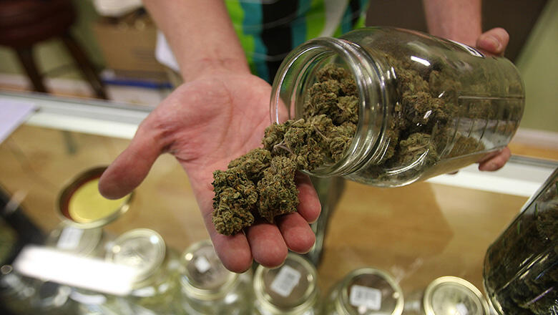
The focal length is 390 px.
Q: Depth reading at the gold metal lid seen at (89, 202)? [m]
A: 0.490 m
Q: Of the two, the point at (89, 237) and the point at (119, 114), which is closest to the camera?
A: the point at (89, 237)
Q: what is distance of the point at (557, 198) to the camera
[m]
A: 0.305 m
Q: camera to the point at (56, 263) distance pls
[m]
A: 0.446 m
